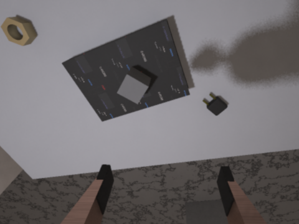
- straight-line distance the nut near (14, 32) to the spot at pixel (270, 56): 46.3 centimeters
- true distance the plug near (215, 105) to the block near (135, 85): 17.8 centimeters
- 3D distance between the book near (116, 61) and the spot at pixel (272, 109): 34.5 centimeters
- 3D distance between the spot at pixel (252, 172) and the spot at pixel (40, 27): 219.4 centimeters
